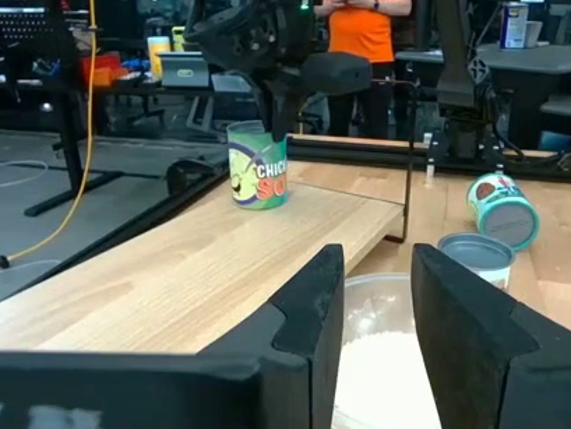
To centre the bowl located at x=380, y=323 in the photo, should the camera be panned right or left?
right

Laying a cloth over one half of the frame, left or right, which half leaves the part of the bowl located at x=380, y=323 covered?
right

